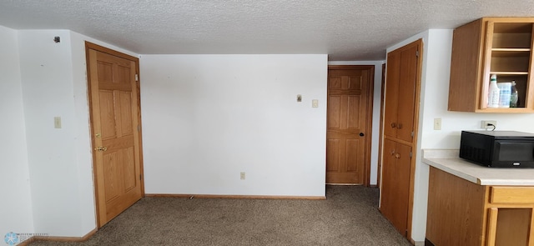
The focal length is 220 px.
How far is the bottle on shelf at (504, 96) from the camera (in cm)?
179.3
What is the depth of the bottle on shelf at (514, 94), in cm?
181.6
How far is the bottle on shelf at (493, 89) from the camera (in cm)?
178.1
